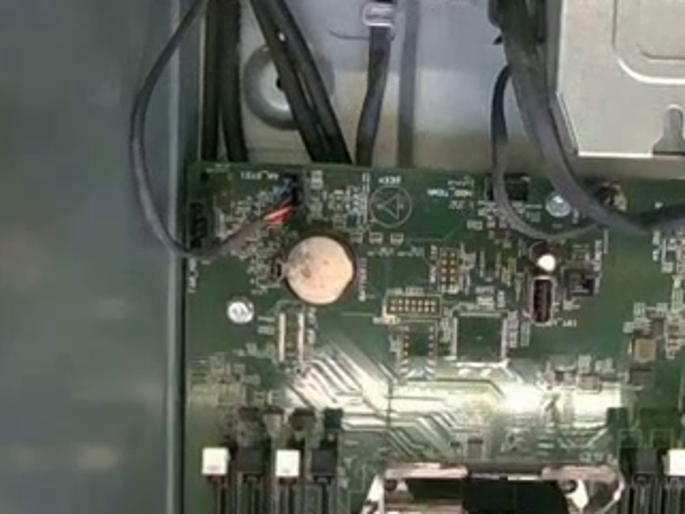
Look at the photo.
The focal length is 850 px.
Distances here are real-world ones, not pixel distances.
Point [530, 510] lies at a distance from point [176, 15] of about 17 cm.
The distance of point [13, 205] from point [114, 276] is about 6 cm.
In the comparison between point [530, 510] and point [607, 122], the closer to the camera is point [530, 510].
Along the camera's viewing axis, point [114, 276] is 21 cm out.
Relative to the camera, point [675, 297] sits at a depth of 25 cm.
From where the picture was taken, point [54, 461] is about 19 cm away.
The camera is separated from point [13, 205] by 15 cm.
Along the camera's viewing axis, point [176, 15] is 24 cm out.
